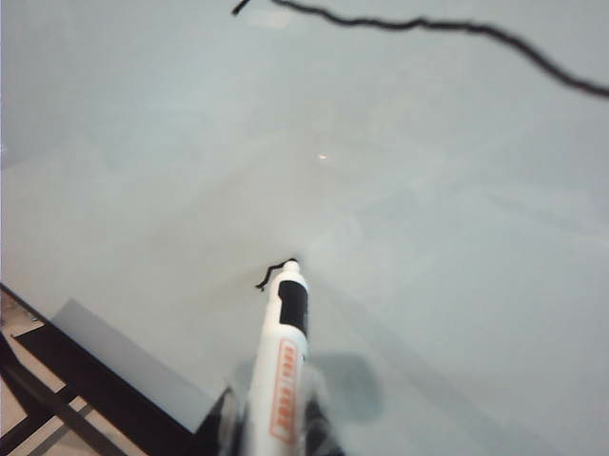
i need the depth for the point at [151, 432]
Report lengths in inches. Answer in a sentence. It's about 16.2 in away.
How far off is the point at [7, 372] from whoever took this picture? Report lengths in inches. Answer in a sentence. I'd estimate 35.4 in.
is the point at [23, 429] further away than 20 in from cam Yes.
Let me know the depth of the point at [131, 363]. Report lengths in inches. Answer in a sentence. I'd say 16.3 in.
Guess how far the point at [97, 429] is from the lens. Report lengths in inches. Tell me briefly. Roughly 30.9 in.
dist the point at [131, 363] to the point at [9, 294]? Report lengths in inches. Tell me briefly. Around 8.7 in, point to point.
